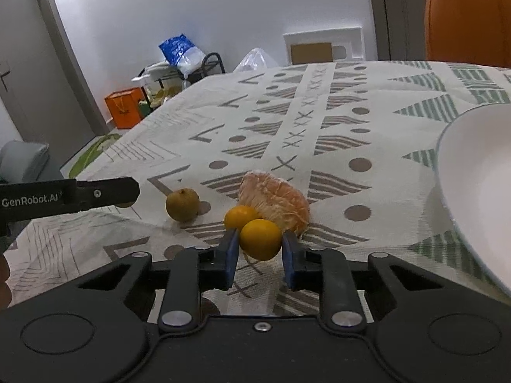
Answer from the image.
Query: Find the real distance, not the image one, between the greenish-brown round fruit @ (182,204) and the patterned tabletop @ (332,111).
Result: Straight line: 7.4 inches.
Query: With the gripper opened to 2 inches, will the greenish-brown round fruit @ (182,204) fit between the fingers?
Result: yep
